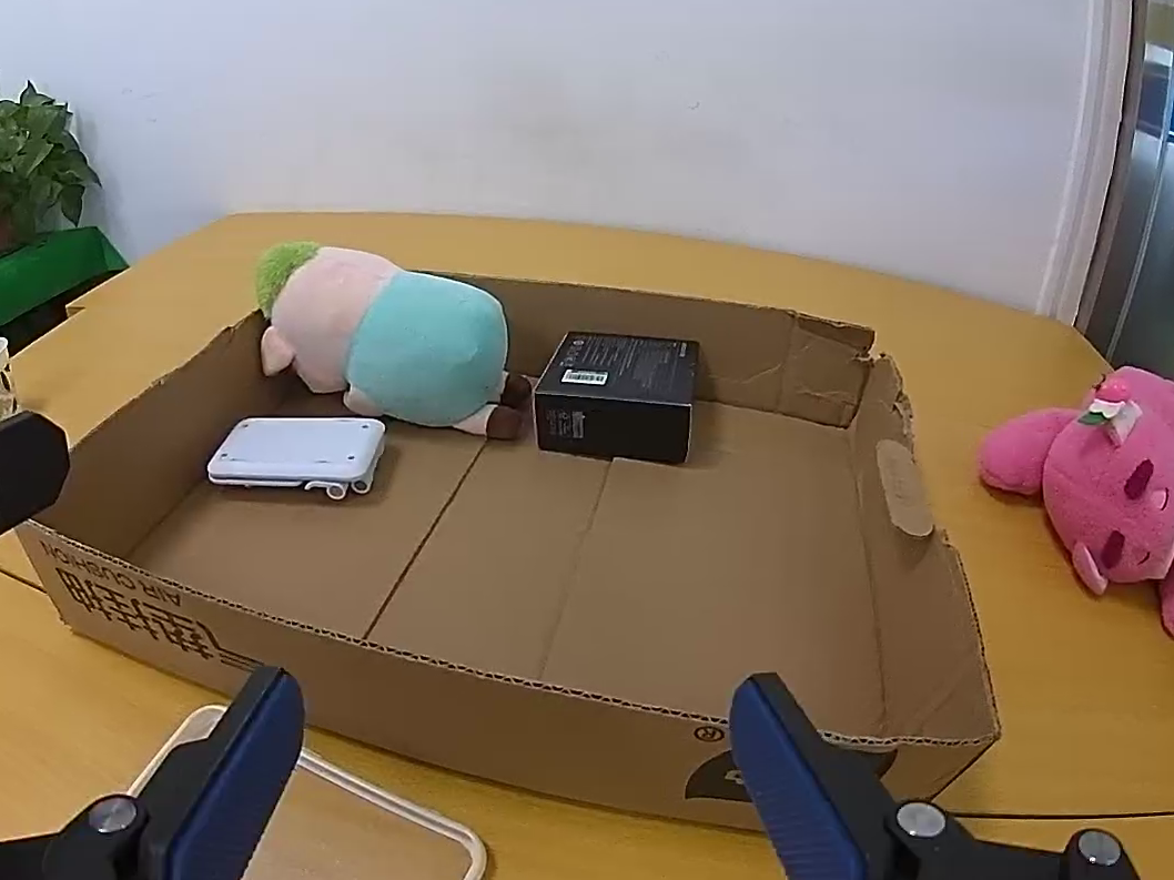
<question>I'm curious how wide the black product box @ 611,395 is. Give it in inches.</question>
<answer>about 3.8 inches</answer>
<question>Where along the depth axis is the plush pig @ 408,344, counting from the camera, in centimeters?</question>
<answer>about 41.6 centimeters</answer>
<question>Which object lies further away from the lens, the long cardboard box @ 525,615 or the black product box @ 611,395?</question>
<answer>the black product box</answer>
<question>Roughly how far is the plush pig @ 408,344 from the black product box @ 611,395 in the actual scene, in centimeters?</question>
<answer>about 13.0 centimeters</answer>
